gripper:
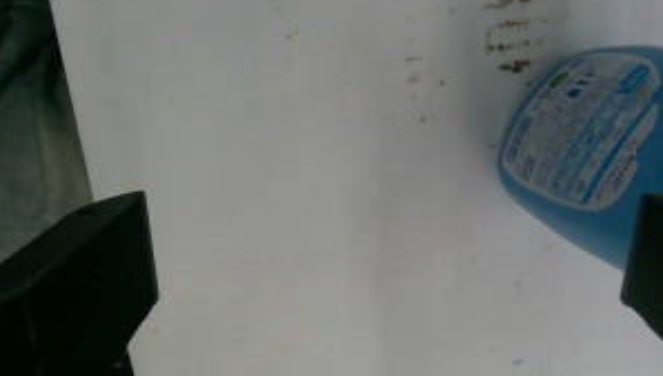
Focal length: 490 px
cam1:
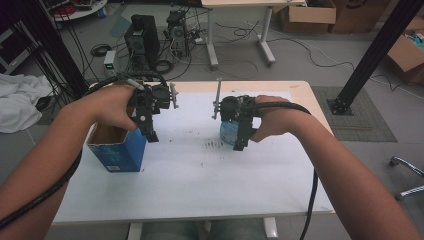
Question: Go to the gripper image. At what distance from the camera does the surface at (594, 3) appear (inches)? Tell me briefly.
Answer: Estimated at 9.7 inches.

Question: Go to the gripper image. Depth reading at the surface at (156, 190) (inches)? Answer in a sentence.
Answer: I'd estimate 10.7 inches.

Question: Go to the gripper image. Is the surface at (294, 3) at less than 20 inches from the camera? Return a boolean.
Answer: true

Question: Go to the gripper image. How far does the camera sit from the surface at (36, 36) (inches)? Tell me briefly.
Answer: 14.4 inches, roughly.

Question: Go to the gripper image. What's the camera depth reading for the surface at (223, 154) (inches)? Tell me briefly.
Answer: Maybe 10.5 inches.

